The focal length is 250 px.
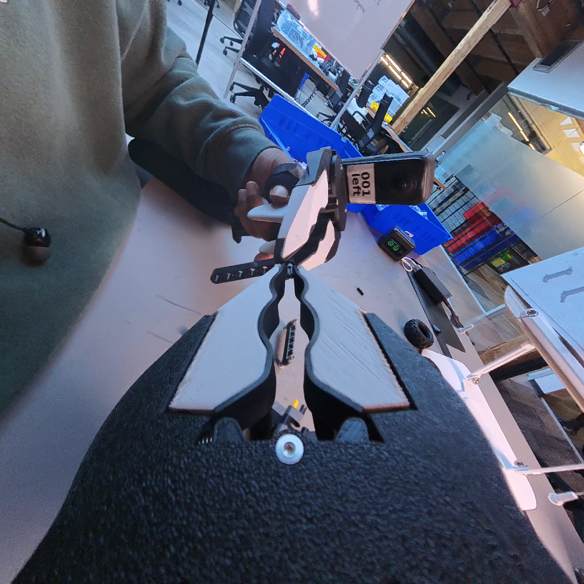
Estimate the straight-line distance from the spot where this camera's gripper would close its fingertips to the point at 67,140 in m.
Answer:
0.187

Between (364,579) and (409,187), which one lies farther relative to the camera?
(409,187)

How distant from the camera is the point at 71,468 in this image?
0.139m

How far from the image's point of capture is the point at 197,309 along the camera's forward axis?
241 mm

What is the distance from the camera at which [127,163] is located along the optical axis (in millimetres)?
257

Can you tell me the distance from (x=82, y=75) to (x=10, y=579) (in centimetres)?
30.2

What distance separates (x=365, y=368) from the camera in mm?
74

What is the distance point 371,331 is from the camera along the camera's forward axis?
8.8 centimetres

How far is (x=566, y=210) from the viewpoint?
328.2 cm

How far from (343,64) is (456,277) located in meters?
3.419

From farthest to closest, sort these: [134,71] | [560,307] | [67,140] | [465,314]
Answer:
[465,314]
[560,307]
[134,71]
[67,140]

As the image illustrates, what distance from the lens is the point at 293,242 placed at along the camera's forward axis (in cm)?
15.7

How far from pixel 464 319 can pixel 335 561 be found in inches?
140.34

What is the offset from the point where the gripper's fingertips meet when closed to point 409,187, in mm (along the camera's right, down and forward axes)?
(109, -82, 74)

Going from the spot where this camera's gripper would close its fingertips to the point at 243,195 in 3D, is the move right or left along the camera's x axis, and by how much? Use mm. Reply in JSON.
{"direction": "left", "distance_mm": 50}

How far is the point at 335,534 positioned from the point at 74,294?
0.214 meters

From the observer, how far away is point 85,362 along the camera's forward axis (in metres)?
0.169

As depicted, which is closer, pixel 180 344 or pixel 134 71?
pixel 180 344

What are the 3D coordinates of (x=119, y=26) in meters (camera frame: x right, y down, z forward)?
(-0.149, -0.230, 0.212)

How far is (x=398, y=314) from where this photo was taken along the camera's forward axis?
1.580 feet

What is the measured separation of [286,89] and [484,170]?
410.3cm

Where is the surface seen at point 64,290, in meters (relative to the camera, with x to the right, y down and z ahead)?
(-0.156, -0.001, 0.168)

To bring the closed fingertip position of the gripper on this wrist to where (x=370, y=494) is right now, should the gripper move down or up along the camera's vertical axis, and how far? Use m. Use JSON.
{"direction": "down", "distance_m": 0.052}

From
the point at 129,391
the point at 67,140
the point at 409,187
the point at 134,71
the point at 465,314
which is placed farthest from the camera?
the point at 465,314

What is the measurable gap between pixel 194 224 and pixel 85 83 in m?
0.146

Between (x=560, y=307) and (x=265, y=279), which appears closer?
(x=265, y=279)

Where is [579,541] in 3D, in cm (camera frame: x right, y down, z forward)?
(44.5, 38.7, 38.0)
